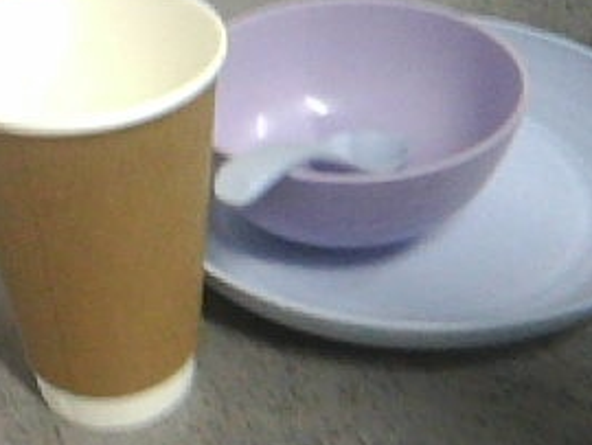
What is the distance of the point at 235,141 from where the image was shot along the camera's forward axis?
0.463m

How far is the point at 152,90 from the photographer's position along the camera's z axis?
0.355 m

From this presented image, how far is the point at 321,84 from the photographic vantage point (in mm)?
496

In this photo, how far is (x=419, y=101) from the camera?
48.7 centimetres

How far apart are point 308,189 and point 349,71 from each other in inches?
4.75

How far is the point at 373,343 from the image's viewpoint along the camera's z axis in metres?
0.381

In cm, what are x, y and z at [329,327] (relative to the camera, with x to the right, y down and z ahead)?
(1.2, 3.7, 37.9)

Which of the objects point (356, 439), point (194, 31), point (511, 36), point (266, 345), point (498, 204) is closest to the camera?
point (194, 31)

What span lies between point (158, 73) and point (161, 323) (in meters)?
0.082

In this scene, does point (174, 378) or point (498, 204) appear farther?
point (498, 204)

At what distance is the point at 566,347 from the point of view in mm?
407

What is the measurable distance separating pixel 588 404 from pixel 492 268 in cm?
6.9

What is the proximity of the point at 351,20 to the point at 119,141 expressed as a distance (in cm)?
22.0

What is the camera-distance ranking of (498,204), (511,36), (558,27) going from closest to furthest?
(498,204) → (511,36) → (558,27)

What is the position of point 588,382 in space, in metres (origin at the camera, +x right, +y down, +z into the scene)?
(0.100, 0.056, 0.392)

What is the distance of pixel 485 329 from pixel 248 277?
0.093 m

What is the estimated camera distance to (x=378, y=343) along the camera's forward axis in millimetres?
381

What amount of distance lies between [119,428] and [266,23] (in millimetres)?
199

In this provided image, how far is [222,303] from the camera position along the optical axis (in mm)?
420

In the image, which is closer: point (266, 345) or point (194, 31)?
point (194, 31)

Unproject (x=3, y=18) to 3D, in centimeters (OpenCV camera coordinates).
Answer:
(-9.3, -6.6, 34.1)

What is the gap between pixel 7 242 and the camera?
12.70 inches
